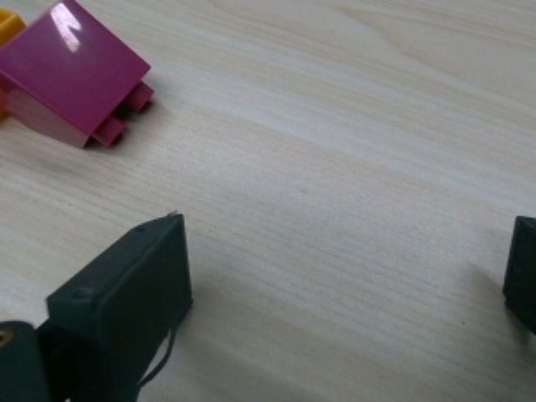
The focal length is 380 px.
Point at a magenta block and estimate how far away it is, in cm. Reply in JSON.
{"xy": [67, 72], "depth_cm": 10.9}
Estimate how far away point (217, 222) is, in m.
0.11
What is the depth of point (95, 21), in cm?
11.5
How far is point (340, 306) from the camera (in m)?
0.10
